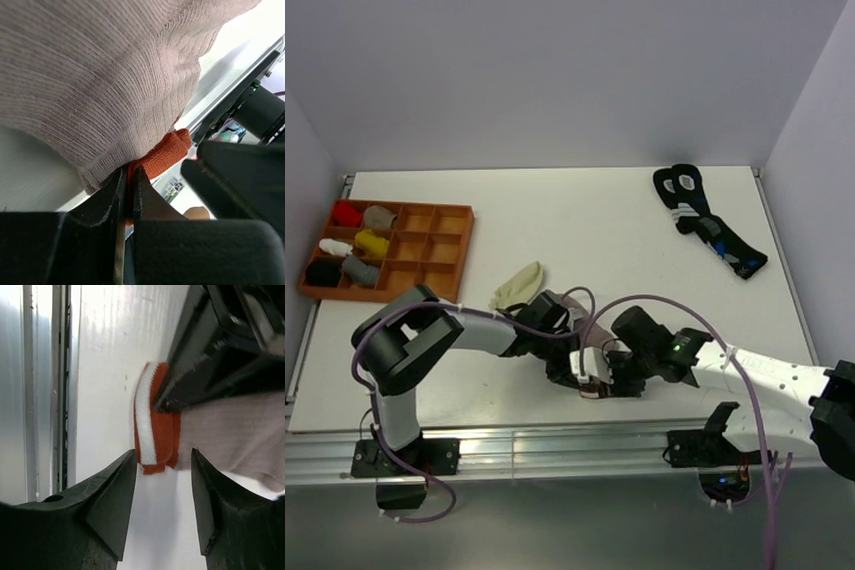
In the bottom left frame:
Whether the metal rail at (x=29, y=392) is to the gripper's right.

no

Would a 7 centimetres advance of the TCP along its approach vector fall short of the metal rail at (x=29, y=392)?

no

